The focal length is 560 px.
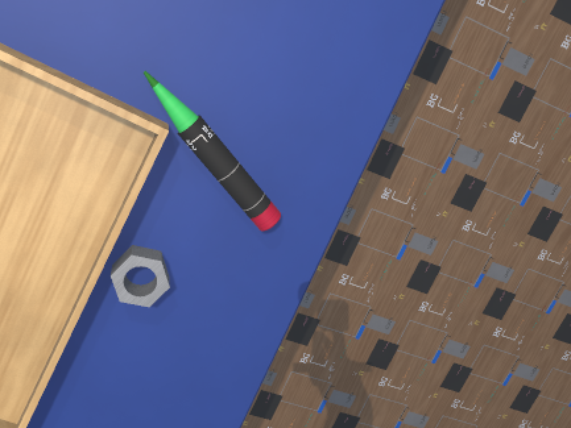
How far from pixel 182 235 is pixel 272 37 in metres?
0.132

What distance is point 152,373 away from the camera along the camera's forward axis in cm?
37.9

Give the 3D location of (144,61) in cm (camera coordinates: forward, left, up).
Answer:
(31.5, 8.1, 8.8)

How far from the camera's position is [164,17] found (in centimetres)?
31.0

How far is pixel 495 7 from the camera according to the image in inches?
46.87

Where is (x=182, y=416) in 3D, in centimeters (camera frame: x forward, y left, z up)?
(39.5, 7.4, -14.4)

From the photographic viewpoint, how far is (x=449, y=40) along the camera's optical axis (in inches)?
46.89

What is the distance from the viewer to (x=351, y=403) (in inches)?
56.41

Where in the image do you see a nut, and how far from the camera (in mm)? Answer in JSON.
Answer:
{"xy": [140, 290], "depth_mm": 350}

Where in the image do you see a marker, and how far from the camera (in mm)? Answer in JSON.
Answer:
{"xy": [218, 160], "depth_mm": 325}

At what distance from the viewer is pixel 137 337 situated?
14.51 inches

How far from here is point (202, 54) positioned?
32.1 centimetres

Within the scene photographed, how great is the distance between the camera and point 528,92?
1.267 meters
